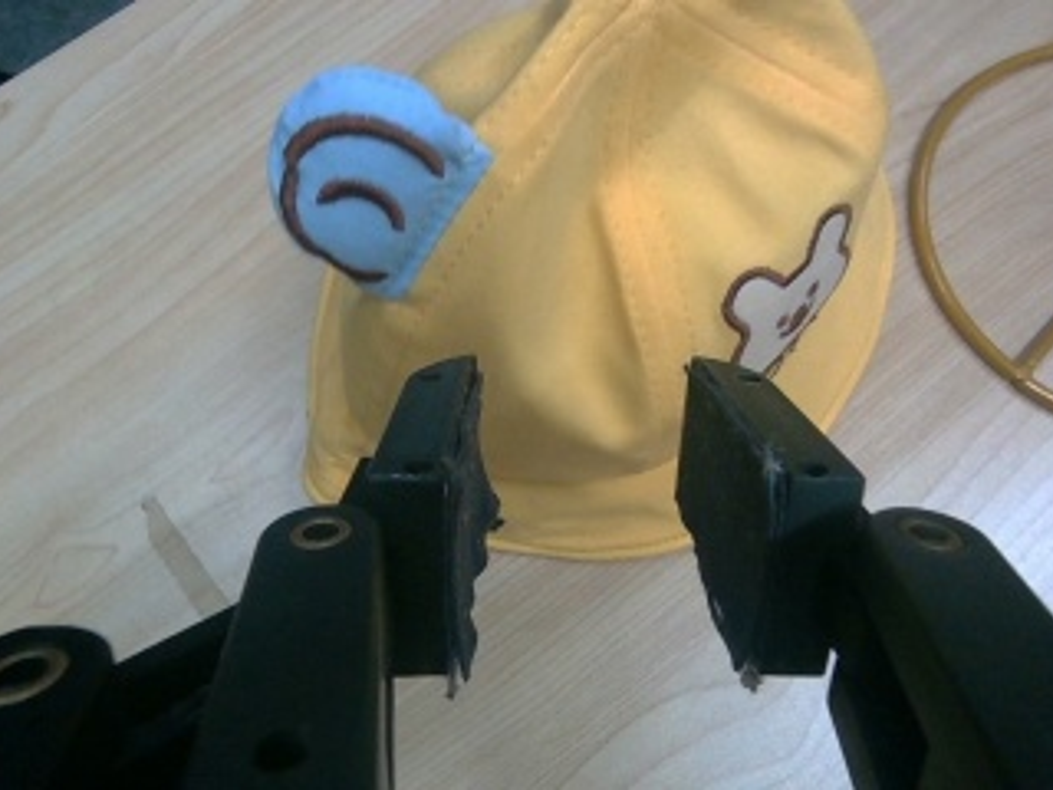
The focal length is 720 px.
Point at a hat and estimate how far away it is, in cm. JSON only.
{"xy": [590, 209], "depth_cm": 15.3}
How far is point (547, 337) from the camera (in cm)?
16.0
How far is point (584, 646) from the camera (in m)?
0.23
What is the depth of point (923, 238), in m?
0.26
